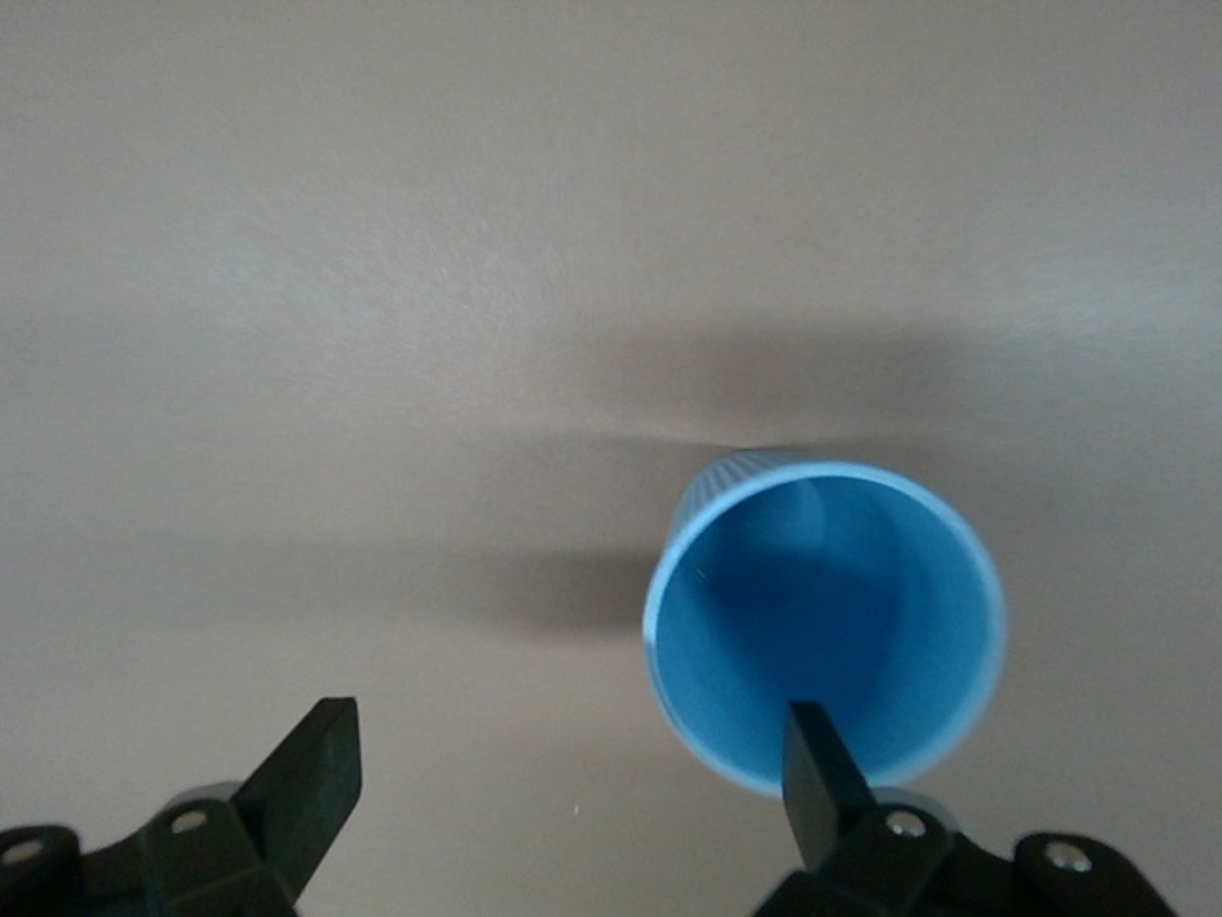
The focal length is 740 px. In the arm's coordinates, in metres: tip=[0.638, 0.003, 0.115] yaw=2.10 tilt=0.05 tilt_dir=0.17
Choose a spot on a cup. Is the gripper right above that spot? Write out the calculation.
Cup: at (829, 583)
Spot straight below the gripper: (594, 595)
Gap right in the picture ≈ 0.082 m
Gap up in the picture ≈ 0.006 m
Picture right, in the arm's axes = (cos(yaw), sin(yaw)) = (cos(2.10), sin(2.10)) = (-0.505, 0.863)
Picture up, in the arm's axes = (-sin(yaw), cos(yaw)) = (-0.863, -0.505)
Move = gap right · picture right + gap up · picture up = 0.082 · (-0.505, 0.863) + 0.006 · (-0.863, -0.505) = (-0.047, 0.068) m
New position = tip + move = (0.638, 0.003) + (-0.047, 0.068) = (0.591, 0.071) m
Distance to move = √((-0.047)² + 0.068²) = 0.083 m
Lined up (within 0.02 m)? 0.083 ≥ 0.02, so no
